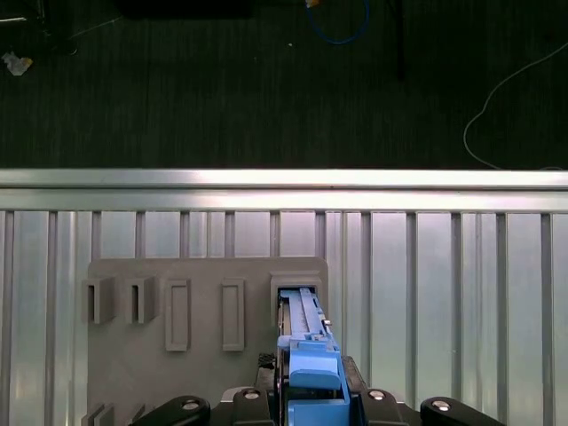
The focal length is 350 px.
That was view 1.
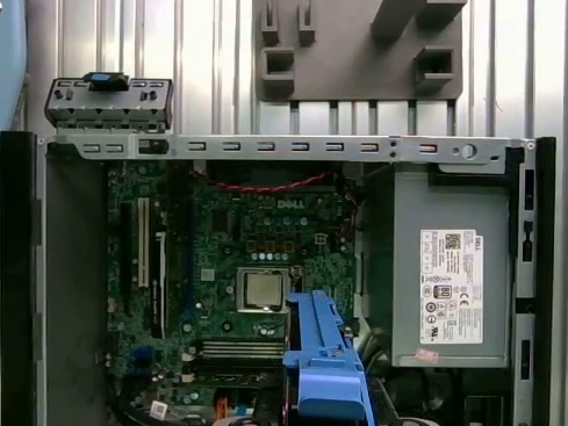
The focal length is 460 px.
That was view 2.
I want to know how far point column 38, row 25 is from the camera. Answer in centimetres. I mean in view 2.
That's 46.8 cm.
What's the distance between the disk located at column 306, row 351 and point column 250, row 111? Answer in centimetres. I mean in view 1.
Somewhere around 108.4 cm.
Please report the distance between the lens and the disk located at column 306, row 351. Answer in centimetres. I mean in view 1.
It's 13.2 cm away.
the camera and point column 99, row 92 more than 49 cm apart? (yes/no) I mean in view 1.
Yes
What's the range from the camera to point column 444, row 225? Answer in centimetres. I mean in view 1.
Approximately 30.8 cm.
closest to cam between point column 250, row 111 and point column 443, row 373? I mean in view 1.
The closer one is point column 443, row 373.
